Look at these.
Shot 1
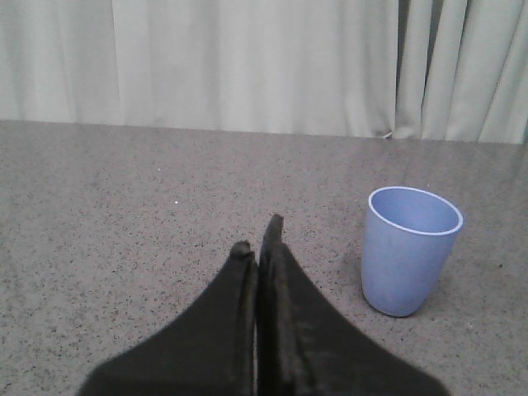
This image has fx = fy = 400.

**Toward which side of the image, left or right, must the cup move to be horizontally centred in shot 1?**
left

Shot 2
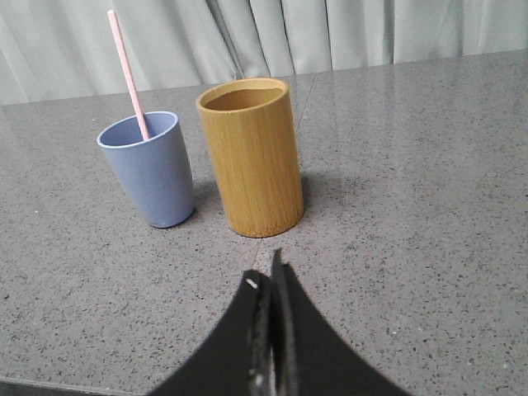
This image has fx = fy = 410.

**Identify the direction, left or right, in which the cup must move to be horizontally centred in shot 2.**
right

